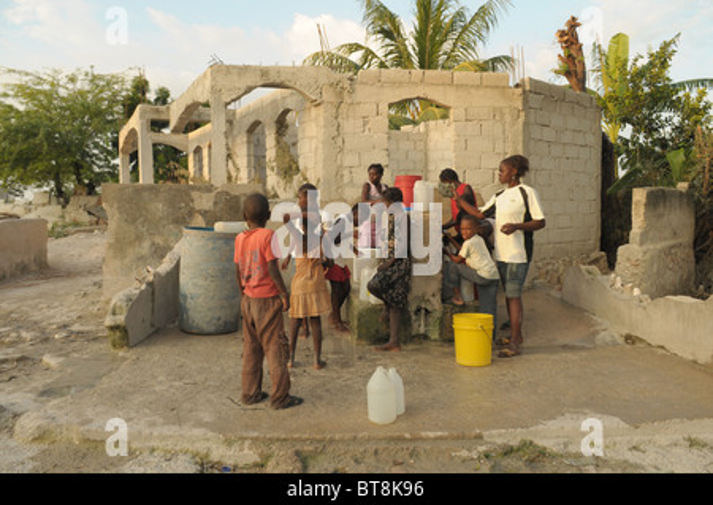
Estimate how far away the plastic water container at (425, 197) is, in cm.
590.2
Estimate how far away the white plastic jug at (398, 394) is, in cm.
373.2
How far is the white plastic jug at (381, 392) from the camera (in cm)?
358.4
